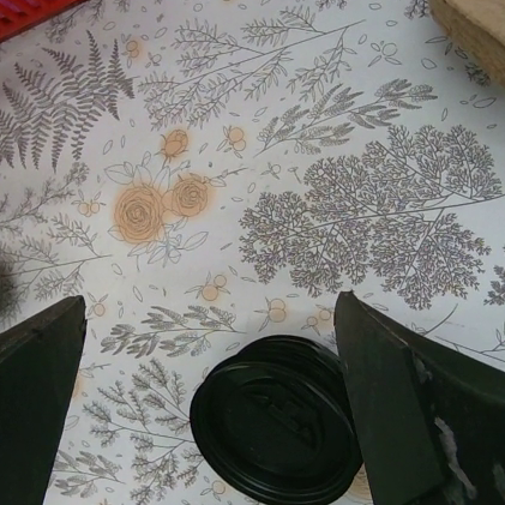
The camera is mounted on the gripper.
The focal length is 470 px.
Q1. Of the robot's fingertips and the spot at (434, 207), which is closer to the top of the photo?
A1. The spot at (434, 207).

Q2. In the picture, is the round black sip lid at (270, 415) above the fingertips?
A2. No.

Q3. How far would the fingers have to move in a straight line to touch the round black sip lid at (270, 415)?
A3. 13.7 cm.

